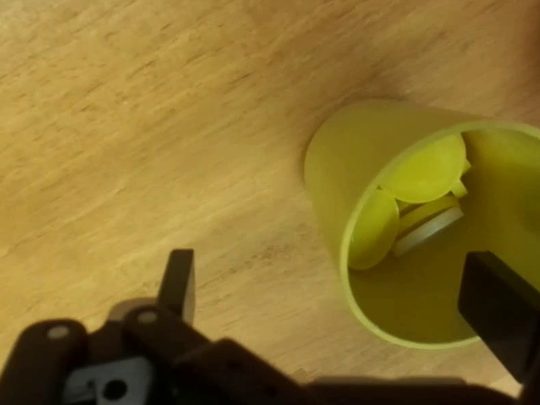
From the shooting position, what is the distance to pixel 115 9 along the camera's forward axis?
187 mm

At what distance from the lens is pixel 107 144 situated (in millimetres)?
206

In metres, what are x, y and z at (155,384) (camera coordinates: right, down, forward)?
(-0.027, 0.042, 0.114)

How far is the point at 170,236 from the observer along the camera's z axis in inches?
9.01

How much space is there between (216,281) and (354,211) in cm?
11.5

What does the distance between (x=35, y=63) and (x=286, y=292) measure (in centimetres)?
15.4

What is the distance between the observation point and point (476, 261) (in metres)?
0.157

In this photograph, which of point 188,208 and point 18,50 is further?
point 188,208

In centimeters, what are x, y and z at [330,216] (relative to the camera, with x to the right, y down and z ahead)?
(2.0, 0.5, 16.7)

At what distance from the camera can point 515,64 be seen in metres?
0.228

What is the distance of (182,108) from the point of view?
0.207 metres

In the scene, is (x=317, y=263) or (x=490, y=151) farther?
(x=317, y=263)

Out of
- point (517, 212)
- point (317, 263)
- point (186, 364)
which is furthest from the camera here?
point (317, 263)

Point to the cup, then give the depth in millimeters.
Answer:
(417, 300), 184 millimeters

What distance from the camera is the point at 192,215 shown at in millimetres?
227

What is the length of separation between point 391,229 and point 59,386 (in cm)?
13.5

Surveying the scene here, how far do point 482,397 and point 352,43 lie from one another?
6.03 inches

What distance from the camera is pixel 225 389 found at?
84 mm
